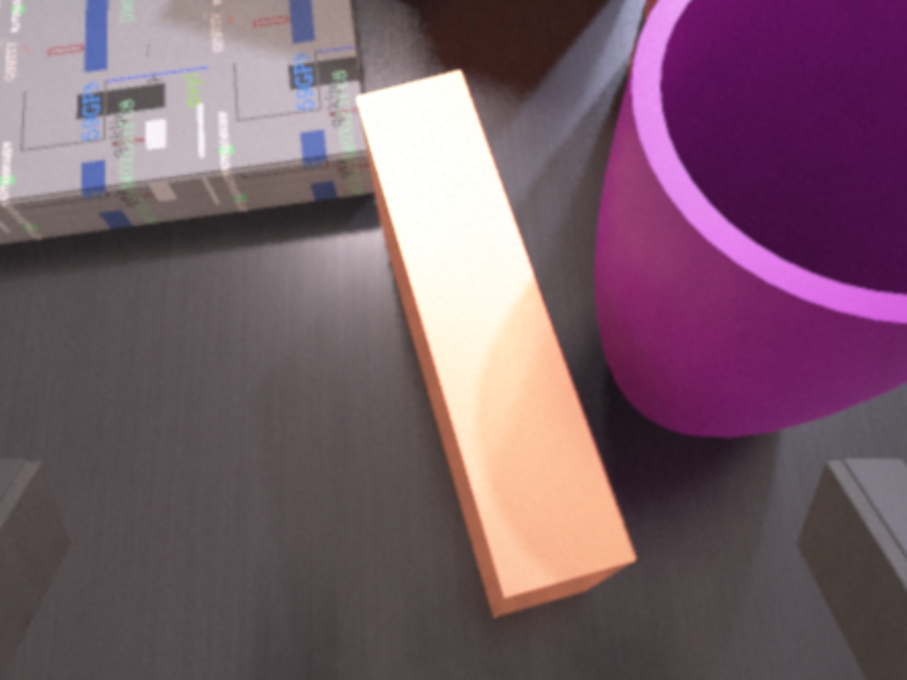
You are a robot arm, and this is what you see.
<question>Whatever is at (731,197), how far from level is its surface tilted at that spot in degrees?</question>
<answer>79 degrees</answer>
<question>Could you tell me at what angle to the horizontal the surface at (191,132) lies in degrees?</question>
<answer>0 degrees</answer>
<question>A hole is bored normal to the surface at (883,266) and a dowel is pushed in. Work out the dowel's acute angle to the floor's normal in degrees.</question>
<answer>81 degrees</answer>
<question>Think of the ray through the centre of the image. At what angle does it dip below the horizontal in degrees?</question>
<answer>68 degrees</answer>
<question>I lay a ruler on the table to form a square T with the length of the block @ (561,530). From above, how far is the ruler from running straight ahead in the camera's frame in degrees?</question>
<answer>74 degrees</answer>
